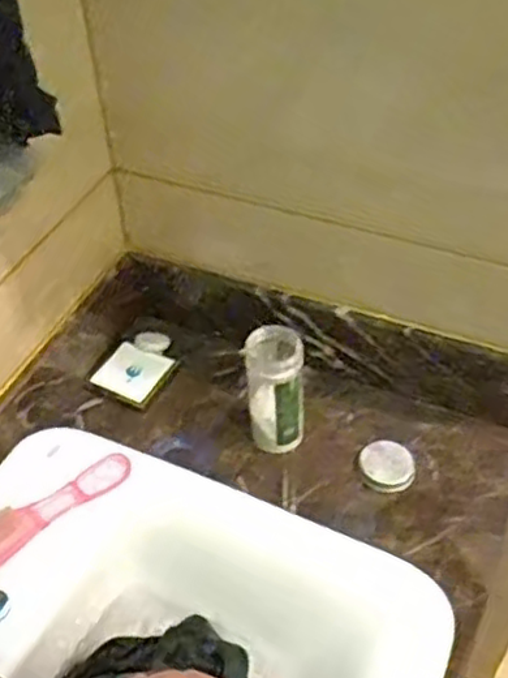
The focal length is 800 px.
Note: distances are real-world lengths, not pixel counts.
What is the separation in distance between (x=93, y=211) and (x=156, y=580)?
43.6cm

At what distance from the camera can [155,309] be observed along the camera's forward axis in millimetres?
1031

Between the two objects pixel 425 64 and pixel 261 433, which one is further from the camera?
pixel 261 433

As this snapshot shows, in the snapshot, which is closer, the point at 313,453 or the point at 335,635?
the point at 335,635

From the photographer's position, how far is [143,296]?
3.347 feet

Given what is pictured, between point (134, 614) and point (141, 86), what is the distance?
0.54 metres

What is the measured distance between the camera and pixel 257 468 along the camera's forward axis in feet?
2.98

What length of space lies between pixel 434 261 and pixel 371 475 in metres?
0.24

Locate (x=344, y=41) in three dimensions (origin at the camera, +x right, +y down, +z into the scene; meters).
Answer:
(0.084, -0.278, 0.751)

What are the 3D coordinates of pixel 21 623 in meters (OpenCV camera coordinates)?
(-0.212, 0.260, 0.723)

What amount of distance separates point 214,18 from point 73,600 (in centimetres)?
57.2

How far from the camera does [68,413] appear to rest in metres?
0.93

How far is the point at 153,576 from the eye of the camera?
2.488 ft

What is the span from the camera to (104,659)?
2.289ft

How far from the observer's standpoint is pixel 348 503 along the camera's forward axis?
0.88 m

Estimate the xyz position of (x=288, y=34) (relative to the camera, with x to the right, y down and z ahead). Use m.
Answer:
(0.033, -0.292, 0.768)

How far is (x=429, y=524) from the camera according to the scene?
0.86 meters

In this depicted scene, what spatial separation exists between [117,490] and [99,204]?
1.180 feet

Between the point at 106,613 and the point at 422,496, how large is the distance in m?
0.35

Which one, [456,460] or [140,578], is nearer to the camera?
[140,578]

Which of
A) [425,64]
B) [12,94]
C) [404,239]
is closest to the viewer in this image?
[12,94]

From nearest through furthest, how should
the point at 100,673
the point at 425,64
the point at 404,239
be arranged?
1. the point at 100,673
2. the point at 425,64
3. the point at 404,239

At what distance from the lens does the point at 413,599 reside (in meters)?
0.71
